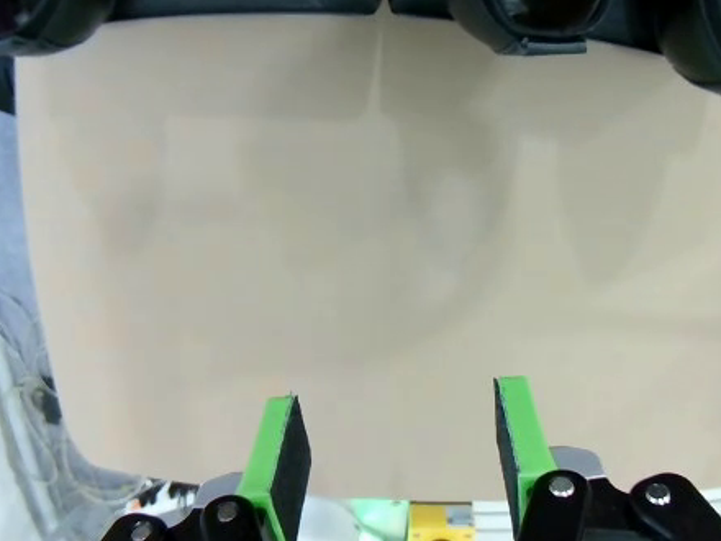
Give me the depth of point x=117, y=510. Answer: 179.1 cm.
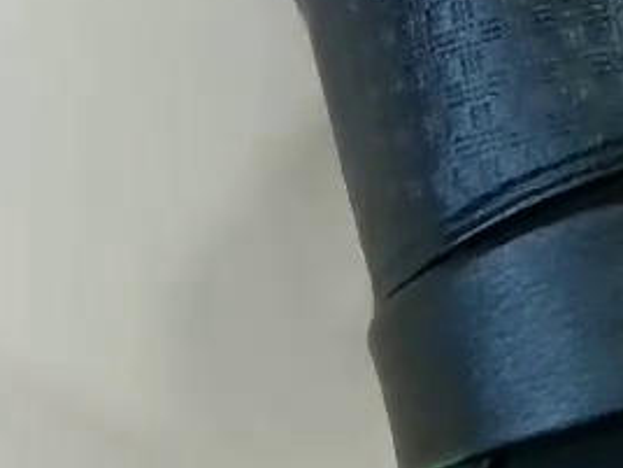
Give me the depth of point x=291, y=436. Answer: 25.5 cm.
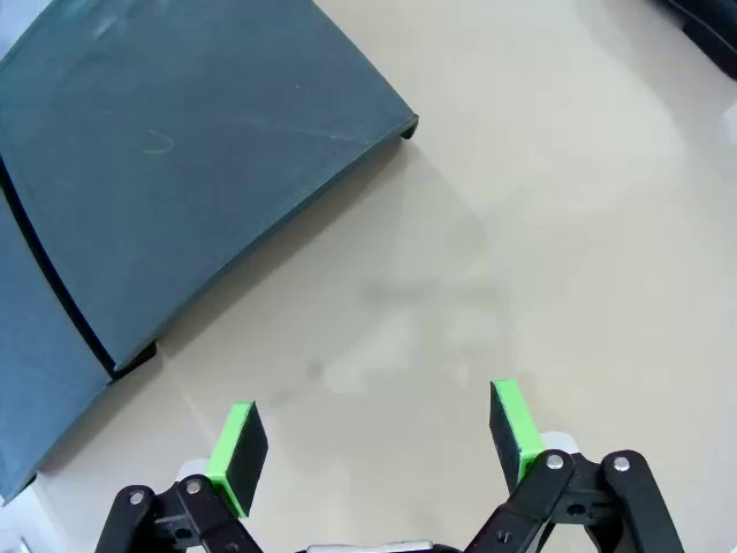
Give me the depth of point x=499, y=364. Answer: 23.7 cm.
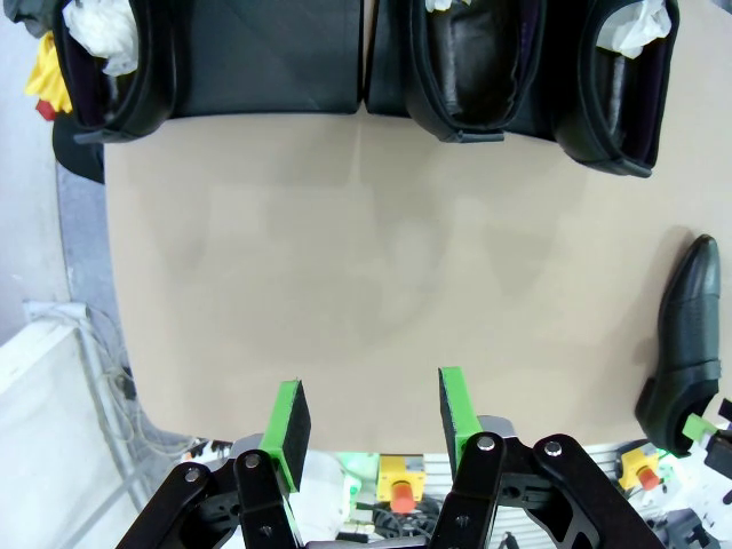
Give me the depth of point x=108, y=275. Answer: 136.5 cm.
